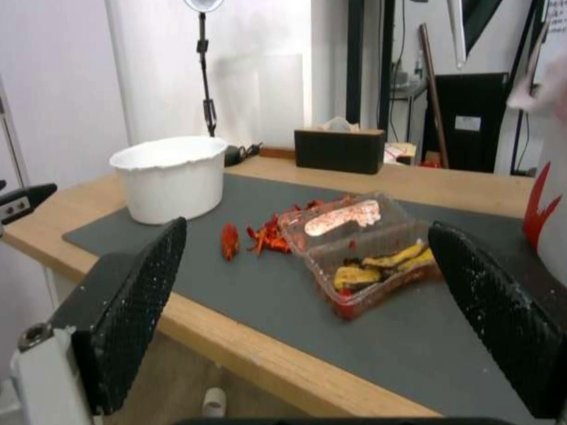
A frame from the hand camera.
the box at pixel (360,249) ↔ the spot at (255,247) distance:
16.6 cm
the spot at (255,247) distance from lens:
48.0 cm
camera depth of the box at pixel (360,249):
41.9 cm
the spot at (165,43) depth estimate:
113.7 cm
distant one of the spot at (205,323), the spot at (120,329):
the spot at (205,323)
